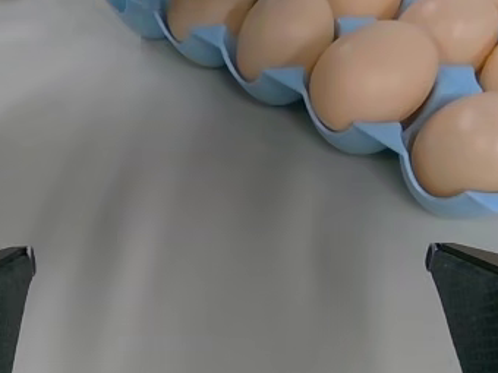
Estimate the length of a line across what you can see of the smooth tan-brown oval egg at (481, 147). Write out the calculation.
Actual span ≈ 3.5 cm
Endpoints: (478, 96), (484, 191)
Span in the image = √((484 − 478)² + (191 − 96)²) = 95 px
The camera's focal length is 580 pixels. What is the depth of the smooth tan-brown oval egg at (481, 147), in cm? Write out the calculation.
Depth = focal length × actual span ÷ span in the image = 580 × 3.5 ÷ 95 = 21.4 cm
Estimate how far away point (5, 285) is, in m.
0.09
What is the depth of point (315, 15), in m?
0.24
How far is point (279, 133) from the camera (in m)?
0.26
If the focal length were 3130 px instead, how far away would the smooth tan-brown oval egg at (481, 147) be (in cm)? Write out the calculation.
Depth = focal length × actual span ÷ span in the image = 3130 × 3.5 ÷ 95 = 115.3 cm
